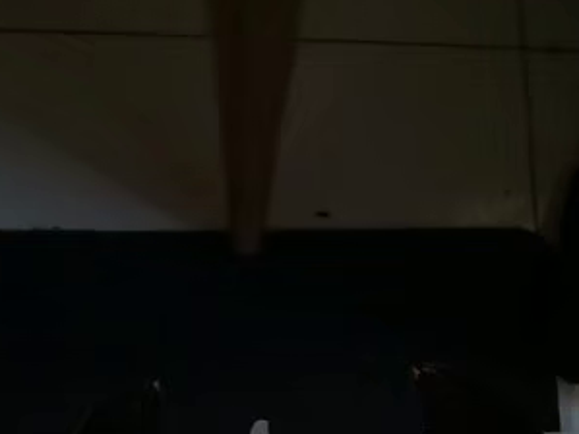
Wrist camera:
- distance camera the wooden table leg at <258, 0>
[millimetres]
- 299 millimetres.
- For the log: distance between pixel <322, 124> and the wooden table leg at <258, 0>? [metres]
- 0.361 metres.
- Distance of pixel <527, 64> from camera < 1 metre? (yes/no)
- Yes.
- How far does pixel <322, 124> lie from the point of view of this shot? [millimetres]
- 657 millimetres.
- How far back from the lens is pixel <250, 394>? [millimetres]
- 601 millimetres.
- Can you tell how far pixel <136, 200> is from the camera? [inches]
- 24.2 inches.
